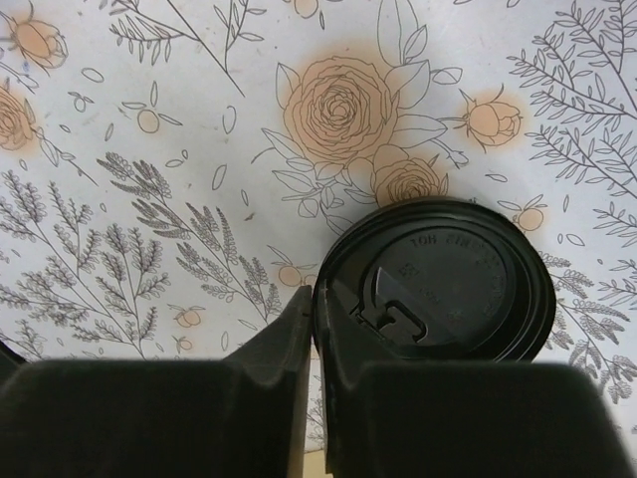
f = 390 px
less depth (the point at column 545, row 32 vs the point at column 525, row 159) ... point at column 545, row 32
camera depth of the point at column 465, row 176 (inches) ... 6
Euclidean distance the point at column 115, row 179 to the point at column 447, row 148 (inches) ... 6
